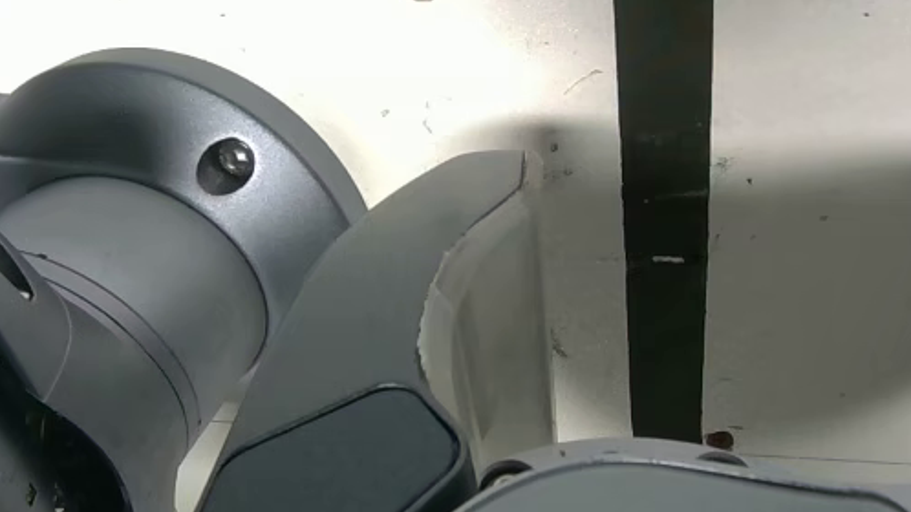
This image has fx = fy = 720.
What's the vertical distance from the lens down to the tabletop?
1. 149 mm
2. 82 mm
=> 1.
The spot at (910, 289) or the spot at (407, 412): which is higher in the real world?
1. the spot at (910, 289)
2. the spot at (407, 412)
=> 2.
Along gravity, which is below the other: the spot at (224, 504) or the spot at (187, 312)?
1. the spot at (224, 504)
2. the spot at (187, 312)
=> 2.
